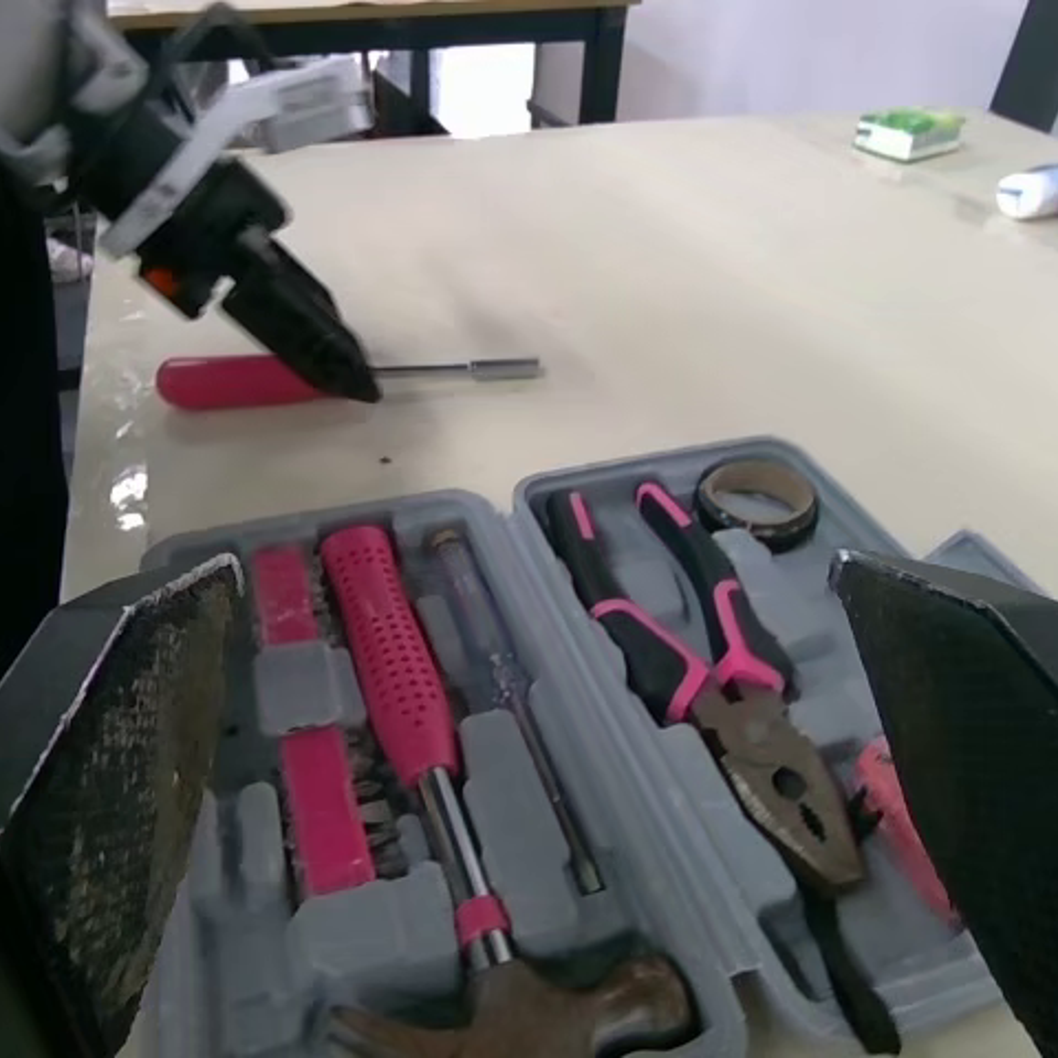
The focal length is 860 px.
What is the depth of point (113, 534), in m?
0.317
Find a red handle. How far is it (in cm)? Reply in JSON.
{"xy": [402, 688], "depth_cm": 24.0}
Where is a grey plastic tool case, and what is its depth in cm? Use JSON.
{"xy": [250, 968], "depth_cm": 18.6}
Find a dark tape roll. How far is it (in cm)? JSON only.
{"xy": [770, 479], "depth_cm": 31.8}
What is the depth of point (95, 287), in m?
0.489
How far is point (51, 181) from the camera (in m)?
0.314
